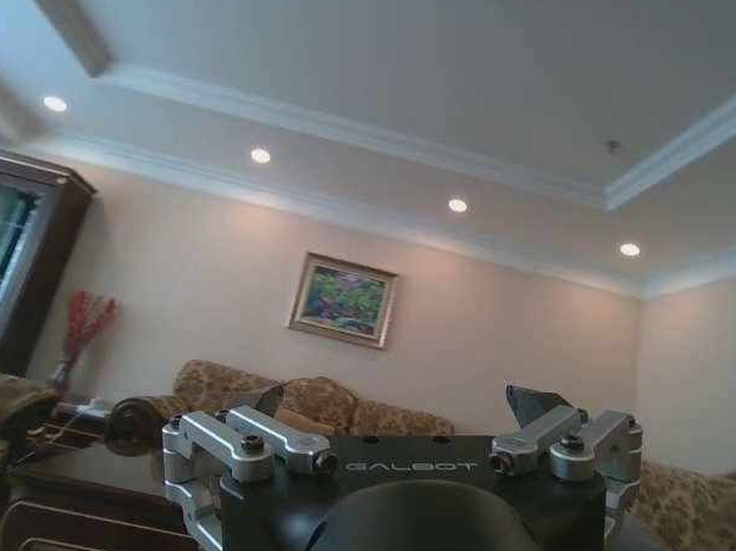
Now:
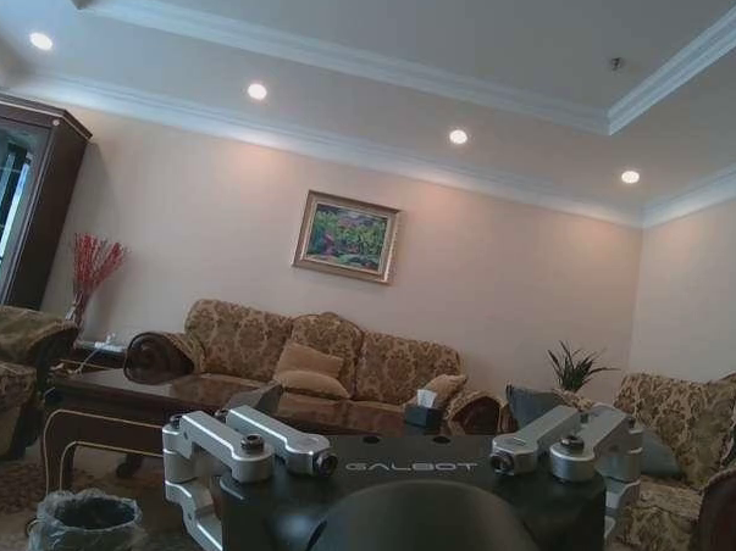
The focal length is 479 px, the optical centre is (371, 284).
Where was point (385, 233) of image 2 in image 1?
[382, 297]
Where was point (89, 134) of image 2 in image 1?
[94, 190]
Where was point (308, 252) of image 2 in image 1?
[303, 315]
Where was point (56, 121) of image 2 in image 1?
[62, 179]
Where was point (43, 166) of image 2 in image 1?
[45, 222]
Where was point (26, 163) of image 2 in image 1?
[29, 219]
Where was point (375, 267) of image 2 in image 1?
[371, 331]
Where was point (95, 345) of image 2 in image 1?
[78, 409]
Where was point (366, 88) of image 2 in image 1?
[367, 158]
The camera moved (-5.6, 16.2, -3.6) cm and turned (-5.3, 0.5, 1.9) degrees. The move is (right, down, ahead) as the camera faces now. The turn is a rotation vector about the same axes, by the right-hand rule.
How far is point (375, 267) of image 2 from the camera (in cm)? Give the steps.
Same point in image 1: (371, 331)
Lens distortion: small
Without the rotation = (371, 331) rotated by (5.3, -0.5, -1.9) degrees = (368, 287)
Disparity in y = 287 - 267 = 20 px
Pixels from centre = 287 - 284 = 3 px
Depth = (focal length * move down - pixels from centre * move ahead) / disparity = (479 * 16.2 - 3 * (-3.6)) / 20 = (7759.8 - (-10.8)) / 20 = 7770.6 / 20 = 388.5 cm
